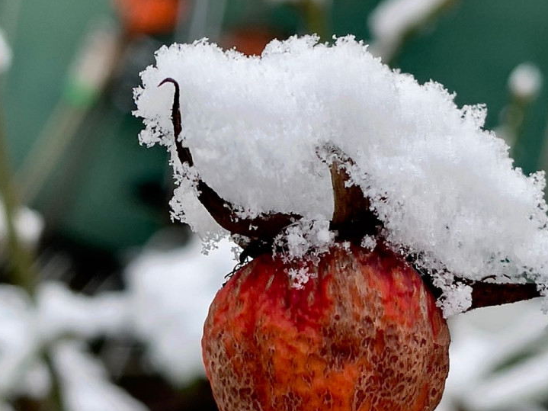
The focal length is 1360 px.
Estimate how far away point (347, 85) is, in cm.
9.7
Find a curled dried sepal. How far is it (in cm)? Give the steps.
Position in the image: (216, 201)
Opposite edges: (159, 84), (267, 241)
Apparent size = √((267 − 159)² + (241 − 84)²) = 191 px
True size ≈ 1.4 cm
Distance = focal length × true size / apparent size = 1360 × 1.4 / 191 = 10.0 cm
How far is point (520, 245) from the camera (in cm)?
10.0
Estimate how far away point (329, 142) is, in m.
0.096
